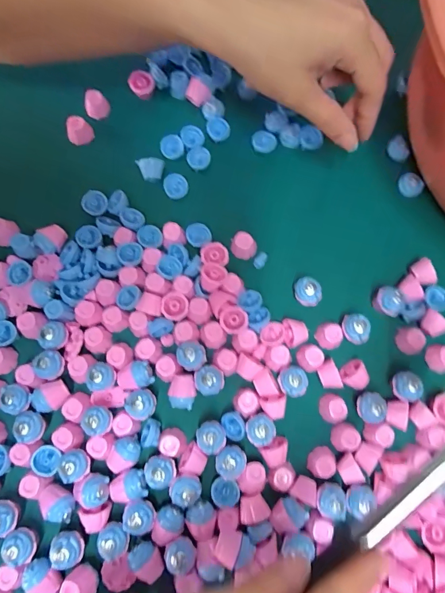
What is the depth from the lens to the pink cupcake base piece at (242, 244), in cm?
29.7
